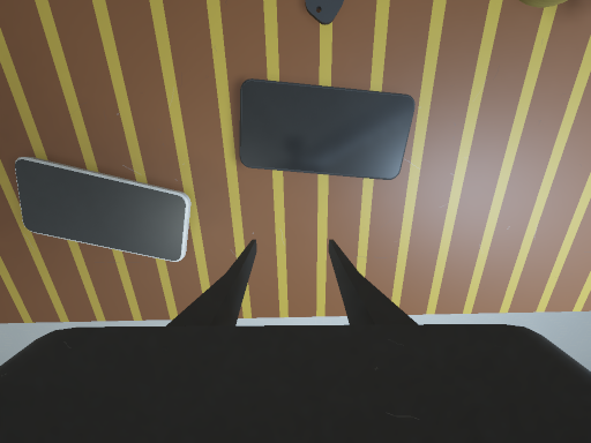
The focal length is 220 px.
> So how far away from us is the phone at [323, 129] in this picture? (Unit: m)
About 0.189 metres
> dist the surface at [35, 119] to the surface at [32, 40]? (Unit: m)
About 0.059 metres
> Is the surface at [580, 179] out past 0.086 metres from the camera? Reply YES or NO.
YES
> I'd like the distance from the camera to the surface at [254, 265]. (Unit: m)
About 0.239 metres
